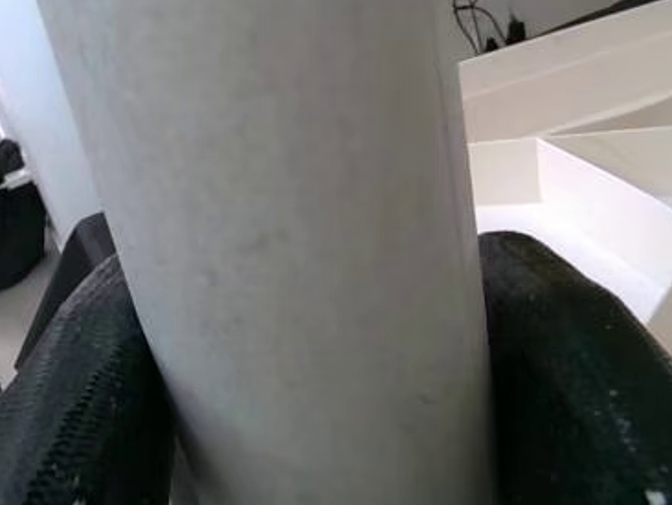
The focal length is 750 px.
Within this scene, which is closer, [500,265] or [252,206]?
[252,206]

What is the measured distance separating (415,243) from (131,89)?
0.085 feet

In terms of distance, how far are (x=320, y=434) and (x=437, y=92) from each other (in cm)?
3.1

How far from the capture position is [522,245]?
85mm

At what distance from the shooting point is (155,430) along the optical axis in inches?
2.76

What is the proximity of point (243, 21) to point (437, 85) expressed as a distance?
1.7 centimetres

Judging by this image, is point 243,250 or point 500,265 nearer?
point 243,250

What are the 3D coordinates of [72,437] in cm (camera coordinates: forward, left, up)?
(6.0, 2.1, -1.5)

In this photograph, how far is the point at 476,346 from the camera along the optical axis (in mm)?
72

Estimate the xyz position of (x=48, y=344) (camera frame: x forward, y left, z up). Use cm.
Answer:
(7.0, 2.8, -0.9)

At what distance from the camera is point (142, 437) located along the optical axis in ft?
0.219

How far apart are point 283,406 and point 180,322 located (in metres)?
0.011

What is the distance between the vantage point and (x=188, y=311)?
0.062m

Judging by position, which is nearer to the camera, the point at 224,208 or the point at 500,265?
the point at 224,208

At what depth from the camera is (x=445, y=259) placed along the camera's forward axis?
65 mm

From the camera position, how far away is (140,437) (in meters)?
0.067

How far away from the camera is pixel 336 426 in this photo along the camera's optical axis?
6.7 cm

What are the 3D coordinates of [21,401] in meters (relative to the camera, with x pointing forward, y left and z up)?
(0.064, 0.027, -0.013)

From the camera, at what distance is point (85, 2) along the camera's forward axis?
0.054m

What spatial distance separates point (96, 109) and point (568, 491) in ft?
0.166
